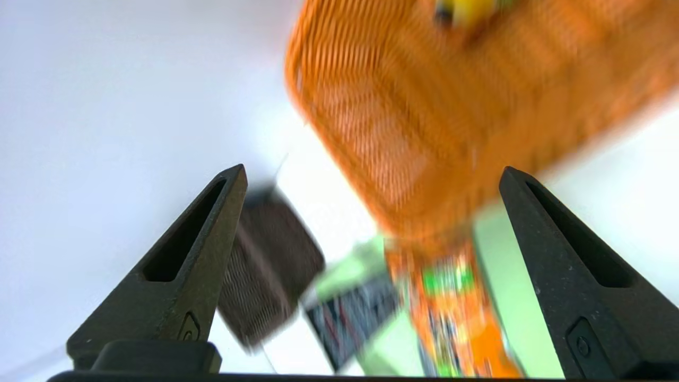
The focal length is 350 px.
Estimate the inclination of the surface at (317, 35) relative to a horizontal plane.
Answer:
about 67°
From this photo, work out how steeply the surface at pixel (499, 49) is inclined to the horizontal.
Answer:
about 1°
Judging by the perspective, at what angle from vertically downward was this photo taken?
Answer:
about 52°
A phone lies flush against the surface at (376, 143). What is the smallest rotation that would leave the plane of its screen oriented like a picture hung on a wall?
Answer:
about 16°
